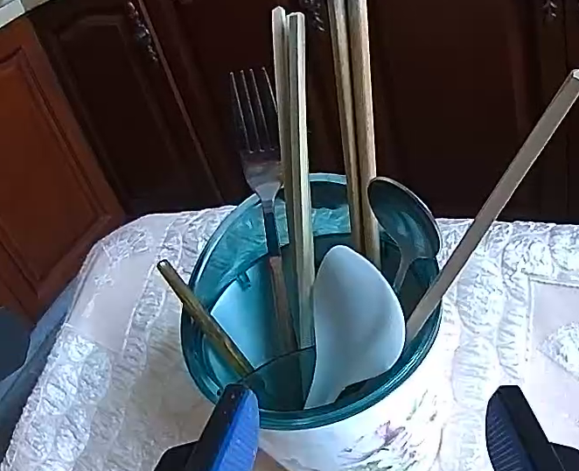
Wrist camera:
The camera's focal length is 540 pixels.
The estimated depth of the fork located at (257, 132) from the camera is 266 millimeters.
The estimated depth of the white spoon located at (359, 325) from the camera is 220 millimeters.
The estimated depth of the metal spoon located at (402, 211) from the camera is 224 millimeters.
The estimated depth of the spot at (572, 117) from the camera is 811 millimeters.
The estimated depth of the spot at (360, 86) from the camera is 237 millimeters.
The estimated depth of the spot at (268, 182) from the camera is 274 millimeters.
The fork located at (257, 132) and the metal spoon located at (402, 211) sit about 87 millimeters from each other.
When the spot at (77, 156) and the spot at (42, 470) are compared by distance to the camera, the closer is the spot at (42, 470).
